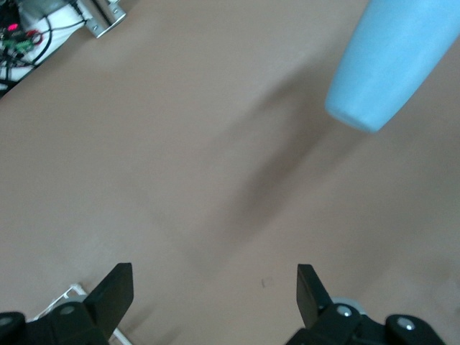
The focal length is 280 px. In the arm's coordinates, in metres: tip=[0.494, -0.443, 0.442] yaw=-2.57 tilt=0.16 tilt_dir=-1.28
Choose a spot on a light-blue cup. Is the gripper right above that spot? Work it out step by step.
Light-blue cup: at (401, 37)
Spot straight below the gripper: (219, 218)
Offset right in the picture ≈ 0.166 m
Offset up in the picture ≈ 0.187 m
Picture right, in the arm's axes = (cos(yaw), sin(yaw)) = (cos(-2.57), sin(-2.57)) = (-0.841, -0.541)
Picture up, in the arm's axes = (-sin(yaw), cos(yaw)) = (0.541, -0.841)
Move = offset right · picture right + offset up · picture up = 0.166 · (-0.841, -0.541) + 0.187 · (0.541, -0.841) = (-0.038, -0.247) m
Goal = tip + move = (0.494, -0.443) + (-0.038, -0.247) = (0.456, -0.690) m
Distance to move = √((-0.038)² + (-0.247)²) = 0.250 m
Lined up (within 0.02 m)? 0.250 ≥ 0.02, so no
